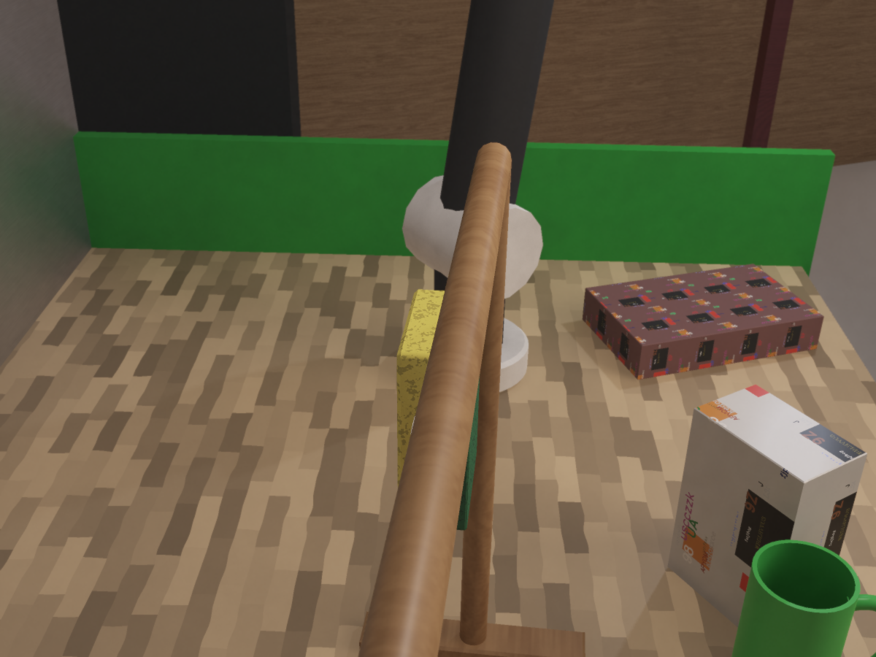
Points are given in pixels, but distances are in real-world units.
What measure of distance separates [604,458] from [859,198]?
3244mm

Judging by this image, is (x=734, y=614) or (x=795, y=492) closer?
(x=795, y=492)

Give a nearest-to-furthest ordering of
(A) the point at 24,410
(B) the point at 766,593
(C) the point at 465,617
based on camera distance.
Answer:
(B) the point at 766,593 → (C) the point at 465,617 → (A) the point at 24,410

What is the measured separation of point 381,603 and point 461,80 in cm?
73.3

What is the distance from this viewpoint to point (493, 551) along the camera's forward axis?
2.706 ft

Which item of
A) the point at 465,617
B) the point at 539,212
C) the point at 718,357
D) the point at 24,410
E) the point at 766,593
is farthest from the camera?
the point at 539,212

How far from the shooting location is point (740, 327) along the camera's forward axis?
42.04 inches

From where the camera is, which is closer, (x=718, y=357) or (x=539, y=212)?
(x=718, y=357)

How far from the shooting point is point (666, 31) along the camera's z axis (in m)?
3.520

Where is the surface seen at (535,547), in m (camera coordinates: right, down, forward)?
(0.079, 0.178, 0.829)

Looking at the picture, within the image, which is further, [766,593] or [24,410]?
[24,410]

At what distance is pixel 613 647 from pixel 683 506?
0.387ft

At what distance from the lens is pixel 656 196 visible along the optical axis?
1252 mm

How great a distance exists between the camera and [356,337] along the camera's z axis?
44.12 inches

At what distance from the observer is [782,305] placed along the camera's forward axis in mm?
1112

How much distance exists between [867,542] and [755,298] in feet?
1.162

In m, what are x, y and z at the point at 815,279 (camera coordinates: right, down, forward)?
(1.186, -0.155, 3.206)

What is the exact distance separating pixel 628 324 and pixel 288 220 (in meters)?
0.462

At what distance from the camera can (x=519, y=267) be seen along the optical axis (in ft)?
3.213

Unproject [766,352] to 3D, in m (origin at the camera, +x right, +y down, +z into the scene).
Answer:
(0.352, 0.025, 1.091)

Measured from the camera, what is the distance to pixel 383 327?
114.1 centimetres

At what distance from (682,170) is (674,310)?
22.3 cm

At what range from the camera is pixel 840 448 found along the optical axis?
69.5 centimetres
